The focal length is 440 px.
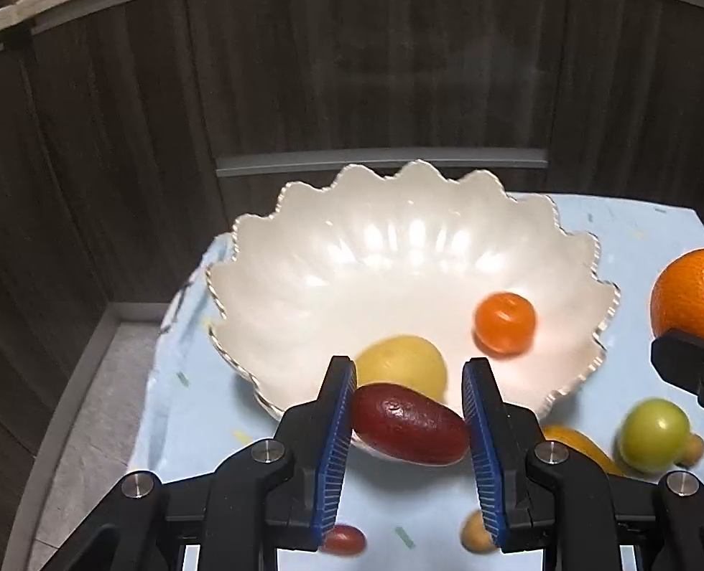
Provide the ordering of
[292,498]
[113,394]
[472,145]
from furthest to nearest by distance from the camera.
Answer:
[113,394], [472,145], [292,498]

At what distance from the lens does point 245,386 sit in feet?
0.990

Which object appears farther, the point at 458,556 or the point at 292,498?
the point at 458,556

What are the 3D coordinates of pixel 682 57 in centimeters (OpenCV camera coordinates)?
(55.7, -39.3, 52.2)

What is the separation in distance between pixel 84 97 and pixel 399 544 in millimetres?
826

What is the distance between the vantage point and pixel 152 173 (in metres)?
0.751

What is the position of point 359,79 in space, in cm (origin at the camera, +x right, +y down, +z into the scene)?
(0.5, -31.6, 62.8)

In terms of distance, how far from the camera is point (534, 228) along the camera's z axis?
0.348 metres

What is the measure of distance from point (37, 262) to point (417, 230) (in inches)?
30.11

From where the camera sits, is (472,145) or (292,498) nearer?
(292,498)

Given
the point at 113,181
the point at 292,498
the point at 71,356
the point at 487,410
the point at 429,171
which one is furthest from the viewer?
the point at 71,356

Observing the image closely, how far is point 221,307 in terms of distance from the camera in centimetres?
28.5

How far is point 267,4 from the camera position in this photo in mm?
552

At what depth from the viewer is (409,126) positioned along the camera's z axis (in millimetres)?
676

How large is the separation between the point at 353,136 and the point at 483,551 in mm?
633

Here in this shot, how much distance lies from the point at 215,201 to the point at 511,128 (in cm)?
54.5

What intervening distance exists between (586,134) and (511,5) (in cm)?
26.7

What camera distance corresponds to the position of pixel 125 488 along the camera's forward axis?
0.221 feet

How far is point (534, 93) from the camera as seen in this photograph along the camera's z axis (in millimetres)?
616

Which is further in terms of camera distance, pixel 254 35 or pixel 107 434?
pixel 107 434

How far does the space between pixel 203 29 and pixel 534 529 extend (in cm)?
72.7

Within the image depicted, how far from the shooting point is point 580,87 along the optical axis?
0.596 meters

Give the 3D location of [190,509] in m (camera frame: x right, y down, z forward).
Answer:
(-0.031, 0.041, 0.070)
